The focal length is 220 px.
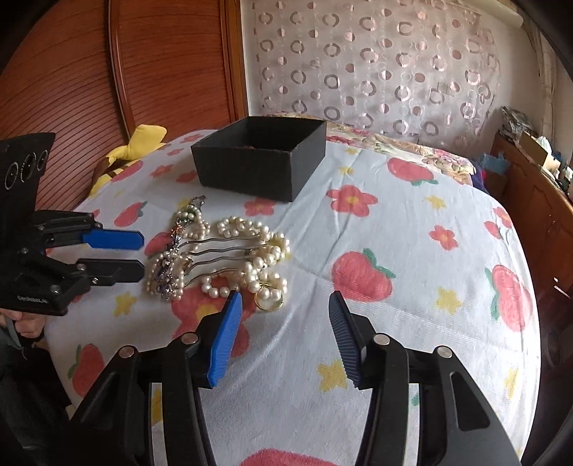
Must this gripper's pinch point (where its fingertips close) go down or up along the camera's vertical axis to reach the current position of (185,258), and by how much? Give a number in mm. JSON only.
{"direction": "up", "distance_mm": 23}

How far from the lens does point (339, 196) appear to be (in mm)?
232

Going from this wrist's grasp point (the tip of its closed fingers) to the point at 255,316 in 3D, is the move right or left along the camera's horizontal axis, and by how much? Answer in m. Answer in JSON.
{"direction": "left", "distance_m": 0.021}

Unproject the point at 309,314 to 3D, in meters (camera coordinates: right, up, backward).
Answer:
(0.016, -0.048, -0.142)

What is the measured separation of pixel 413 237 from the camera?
18.5 centimetres

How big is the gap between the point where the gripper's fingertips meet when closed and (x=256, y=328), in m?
0.029

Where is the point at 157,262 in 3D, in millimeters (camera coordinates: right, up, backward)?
(-107, -17, -162)

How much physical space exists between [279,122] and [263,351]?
0.945 ft

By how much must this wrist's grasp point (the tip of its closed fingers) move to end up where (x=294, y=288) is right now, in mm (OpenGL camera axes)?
(5, 3, -27)

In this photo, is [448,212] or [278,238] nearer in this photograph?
[278,238]

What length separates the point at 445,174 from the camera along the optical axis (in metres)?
0.831

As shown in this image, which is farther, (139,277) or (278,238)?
(278,238)

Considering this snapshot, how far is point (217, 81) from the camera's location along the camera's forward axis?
3.209ft

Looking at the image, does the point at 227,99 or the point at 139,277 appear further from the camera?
the point at 227,99

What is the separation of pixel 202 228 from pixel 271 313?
110mm

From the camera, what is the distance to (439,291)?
0.143 meters

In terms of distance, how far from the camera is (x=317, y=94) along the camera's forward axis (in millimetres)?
1719

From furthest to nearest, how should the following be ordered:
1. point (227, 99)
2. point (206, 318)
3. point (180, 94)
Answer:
point (227, 99)
point (180, 94)
point (206, 318)

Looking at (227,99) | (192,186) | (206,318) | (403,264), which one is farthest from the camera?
(227,99)

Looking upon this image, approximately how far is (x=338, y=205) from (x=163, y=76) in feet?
3.410

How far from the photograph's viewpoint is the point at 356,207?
0.719 ft

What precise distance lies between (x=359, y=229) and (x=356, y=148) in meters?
0.204

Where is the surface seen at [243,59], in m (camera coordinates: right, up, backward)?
(-0.425, 1.854, -1.641)

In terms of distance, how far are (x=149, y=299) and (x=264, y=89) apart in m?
2.350

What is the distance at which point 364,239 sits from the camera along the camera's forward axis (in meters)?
0.187

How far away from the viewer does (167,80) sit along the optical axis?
0.701m

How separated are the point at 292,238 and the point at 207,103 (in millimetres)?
1197
